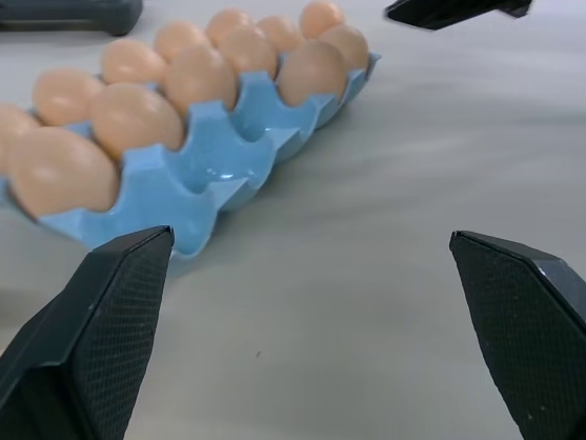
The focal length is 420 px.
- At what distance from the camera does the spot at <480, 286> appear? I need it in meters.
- Looks like 0.090m.
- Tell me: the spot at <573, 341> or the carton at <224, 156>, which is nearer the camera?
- The spot at <573, 341> is closer to the camera.
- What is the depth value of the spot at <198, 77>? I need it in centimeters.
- Looks like 22.6cm.
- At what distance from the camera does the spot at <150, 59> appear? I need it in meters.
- It's about 0.243m away.
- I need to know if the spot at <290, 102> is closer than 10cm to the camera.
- no
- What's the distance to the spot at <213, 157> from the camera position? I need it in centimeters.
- Roughly 20.8cm.
